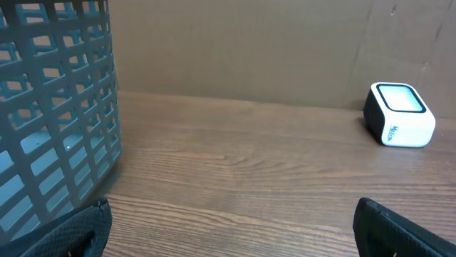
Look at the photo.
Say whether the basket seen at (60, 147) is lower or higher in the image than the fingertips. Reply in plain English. The basket seen at (60, 147) is higher in the image.
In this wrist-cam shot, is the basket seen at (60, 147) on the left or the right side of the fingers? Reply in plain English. I'd say left.
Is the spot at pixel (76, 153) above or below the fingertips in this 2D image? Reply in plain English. The spot at pixel (76, 153) appears above the fingertips in the 2D image.
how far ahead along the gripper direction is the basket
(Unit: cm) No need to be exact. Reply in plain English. 11 centimetres or so.
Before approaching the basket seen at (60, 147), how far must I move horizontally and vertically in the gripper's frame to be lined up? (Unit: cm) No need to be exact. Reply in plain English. Move the gripper 16 centimetres to the left and 4 centimetres down.
